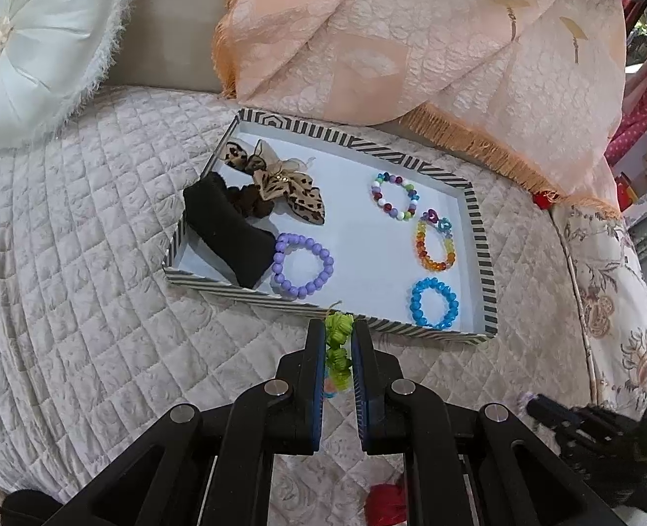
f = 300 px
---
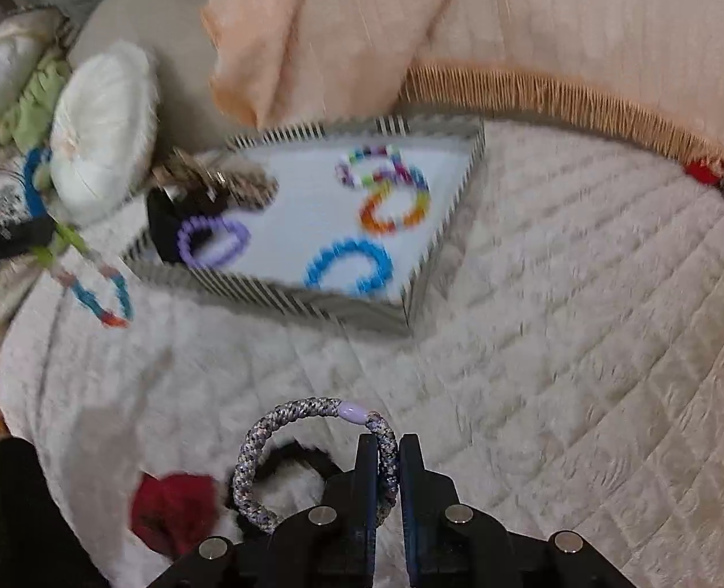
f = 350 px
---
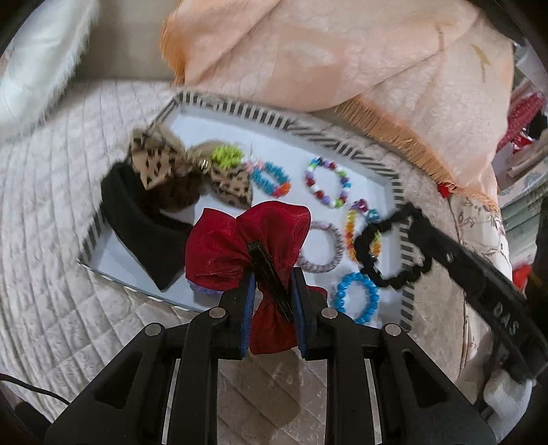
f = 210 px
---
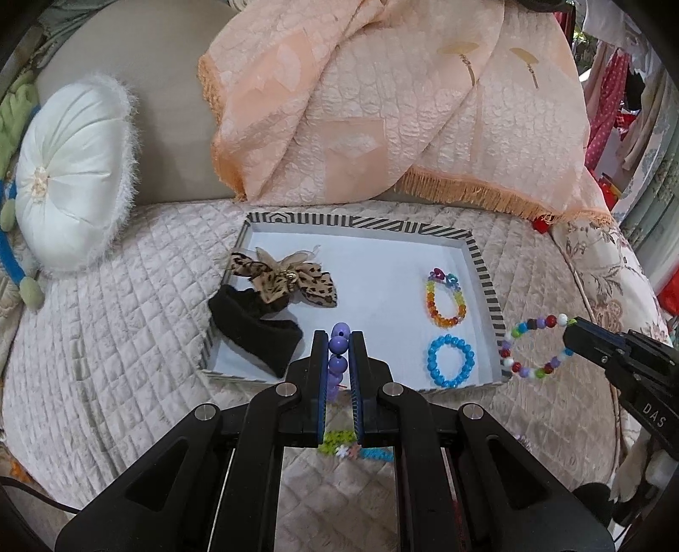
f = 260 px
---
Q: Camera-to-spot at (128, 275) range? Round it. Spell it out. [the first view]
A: twenty-four centimetres
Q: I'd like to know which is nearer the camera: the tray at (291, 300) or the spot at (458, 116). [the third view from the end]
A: the tray at (291, 300)
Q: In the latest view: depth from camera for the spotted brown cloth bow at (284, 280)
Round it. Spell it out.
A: twenty-four centimetres
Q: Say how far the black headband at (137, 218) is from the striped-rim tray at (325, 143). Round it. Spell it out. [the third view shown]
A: twenty-three centimetres
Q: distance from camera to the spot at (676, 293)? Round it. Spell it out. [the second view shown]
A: eighteen centimetres
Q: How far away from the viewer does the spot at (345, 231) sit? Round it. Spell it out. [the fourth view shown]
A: thirty-seven centimetres
